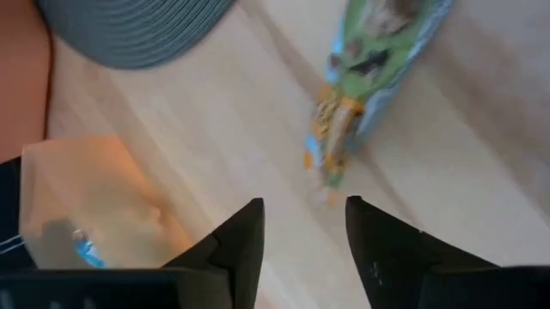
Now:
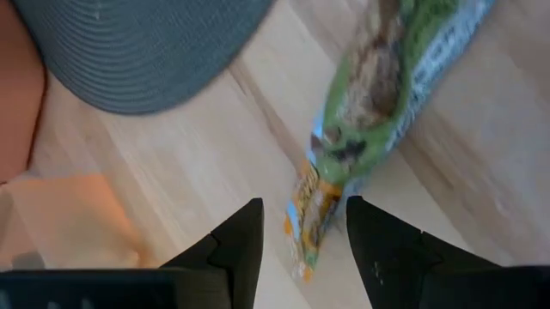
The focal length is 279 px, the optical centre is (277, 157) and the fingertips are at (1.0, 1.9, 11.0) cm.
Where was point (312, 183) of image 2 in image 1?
[332, 104]
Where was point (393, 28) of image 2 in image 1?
out of view
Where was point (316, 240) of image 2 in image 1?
[340, 159]
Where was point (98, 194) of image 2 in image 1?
[116, 155]
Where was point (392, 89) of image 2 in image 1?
out of view
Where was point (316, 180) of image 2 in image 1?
[337, 99]
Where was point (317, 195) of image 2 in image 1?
[339, 112]
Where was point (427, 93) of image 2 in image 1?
out of view
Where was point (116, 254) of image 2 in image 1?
[138, 213]
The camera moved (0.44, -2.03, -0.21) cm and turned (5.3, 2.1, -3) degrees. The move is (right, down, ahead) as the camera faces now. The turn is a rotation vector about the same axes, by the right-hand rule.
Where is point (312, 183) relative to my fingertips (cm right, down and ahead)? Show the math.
In image 1: (332, 104)
Lens distortion: small
Without the rotation = (332, 104) rotated by (-5.3, -2.1, 3) degrees = (323, 133)
Shift in y = 133 − 183 = -50 px
Pixels from centre = 133 − 157 = -24 px
Depth = (focal length × move down − pixels from centre × move ahead) ÷ shift = (279 × (-2.03) − (-24) × (-0.21)) ÷ (-50) = (-566.37 − 5.04) ÷ (-50) = -571.41 ÷ (-50) = 11.4 cm
Right of the camera = (x − centre x) × depth ÷ focal length = (312 − 277) × 11.4 ÷ 279 = 1.4 cm
Down from the camera = (y − centre y) × depth ÷ focal length = (183 − 157) × 11.4 ÷ 279 = 1.1 cm
Offset = (right, down, depth) − fingertips = (1.4, 1.1, 11.4) − (1.0, 1.9, 11.0) = (0.4, -0.8, 0.4) cm
Between the fingers? maybe
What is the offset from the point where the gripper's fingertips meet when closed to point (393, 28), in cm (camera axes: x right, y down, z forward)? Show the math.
In image 1: out of view, so can't triangulate
Depth ≈ 9.0 cm
Right of the camera = (x − centre x) × depth ÷ focal length = (393 − 277) × 9.0 ÷ 279 = 3.7 cm
Down from the camera = (y − centre y) × depth ÷ focal length = (28 − 157) × 9.0 ÷ 279 = -4.2 cm
Offset = (right, down, depth) − fingertips = (3.7, -4.2, 9.0) − (1.0, 1.9, 11.0) = (2.7, -6.1, -2.0) cm
Between the fingers? no
